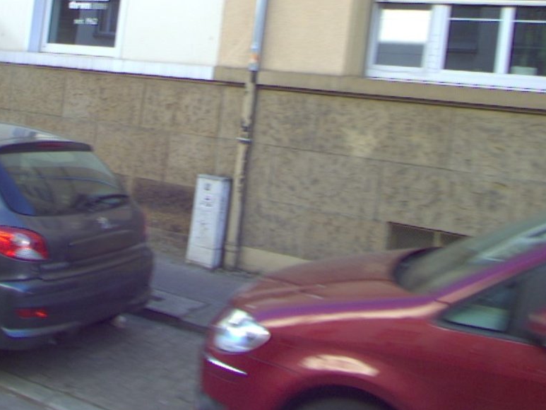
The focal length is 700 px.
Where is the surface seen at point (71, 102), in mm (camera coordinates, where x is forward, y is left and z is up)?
(8124, 2425, 1174)

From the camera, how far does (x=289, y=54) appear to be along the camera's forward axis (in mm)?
7181

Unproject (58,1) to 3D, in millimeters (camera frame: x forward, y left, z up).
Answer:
(8801, 2831, 2602)

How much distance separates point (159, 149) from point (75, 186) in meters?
3.27

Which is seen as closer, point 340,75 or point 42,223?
point 42,223

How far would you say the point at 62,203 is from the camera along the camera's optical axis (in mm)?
4127

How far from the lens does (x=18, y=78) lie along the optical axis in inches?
332

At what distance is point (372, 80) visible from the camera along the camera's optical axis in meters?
7.11

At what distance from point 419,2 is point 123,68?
3289 millimetres

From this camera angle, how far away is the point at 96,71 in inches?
314

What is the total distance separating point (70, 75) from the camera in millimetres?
8141

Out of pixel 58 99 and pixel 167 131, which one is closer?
pixel 167 131

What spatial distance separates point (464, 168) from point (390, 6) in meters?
1.70

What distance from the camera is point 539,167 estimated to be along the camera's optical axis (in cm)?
639

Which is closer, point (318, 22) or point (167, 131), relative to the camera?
point (318, 22)

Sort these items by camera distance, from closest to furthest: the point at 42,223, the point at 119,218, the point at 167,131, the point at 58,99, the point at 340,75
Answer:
the point at 42,223 < the point at 119,218 < the point at 340,75 < the point at 167,131 < the point at 58,99

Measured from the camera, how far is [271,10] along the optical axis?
7.24 metres

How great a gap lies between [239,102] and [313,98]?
807mm

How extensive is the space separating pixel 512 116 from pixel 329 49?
1.76 meters

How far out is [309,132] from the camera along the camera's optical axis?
280 inches

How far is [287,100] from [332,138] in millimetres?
585

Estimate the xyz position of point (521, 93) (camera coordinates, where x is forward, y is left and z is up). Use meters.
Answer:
(6.36, -2.10, 0.93)

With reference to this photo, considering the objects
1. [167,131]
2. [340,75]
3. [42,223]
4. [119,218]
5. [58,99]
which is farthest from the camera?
[58,99]
